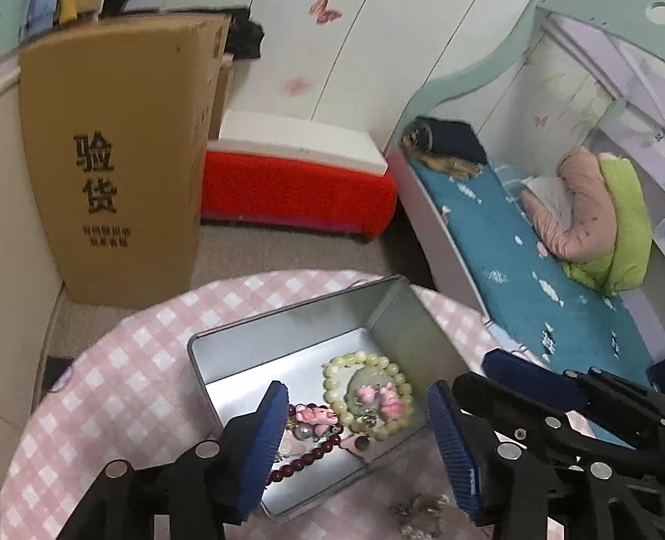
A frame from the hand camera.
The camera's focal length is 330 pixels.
Can you tell me which is farther away, the blue cover at (518, 269) or the tall cardboard box at (117, 164)? Answer: The blue cover
Work out whether the point at (449, 54) or the table at (111, 375) is the more distant one. Answer: The point at (449, 54)
From the camera's point of view, is the point at (259, 447) more than 0.2 meters away? Answer: No
Based on this photo, what's the distance between the table at (111, 375) and the red stool at (296, 185)? A rough figure will do. Answer: 1.05 meters
How far does the red stool at (296, 185) lie from the point of view of this shot? A rough figure will do. Answer: 1.16 meters
What depth would a depth sensor at the camera report for the open silver tin box at (233, 343)? A rough figure will do. Answer: 0.17 meters
